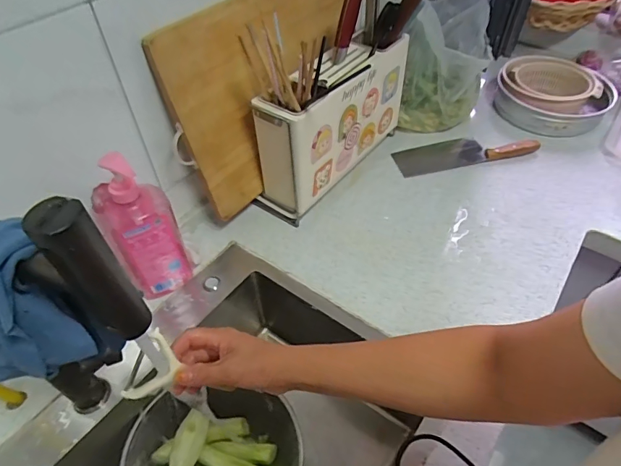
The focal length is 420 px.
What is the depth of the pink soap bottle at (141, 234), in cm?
61.3
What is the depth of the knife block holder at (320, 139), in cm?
81.2
